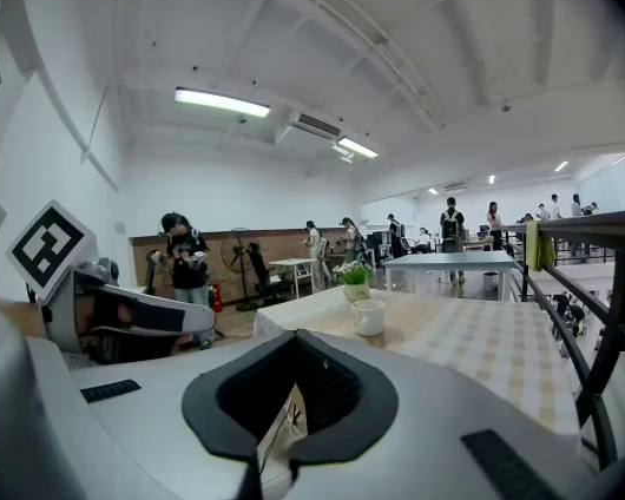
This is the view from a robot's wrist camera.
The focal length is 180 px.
Find which of the spot at 428,337 and the spot at 188,202 lies farther from the camera.
Answer:
the spot at 188,202
Please estimate how far the spot at 380,193 lies from the spot at 135,254.
Answer:
5.17 m
For this image, determine the depth of the spot at 225,197.
Answer:
2.75 m
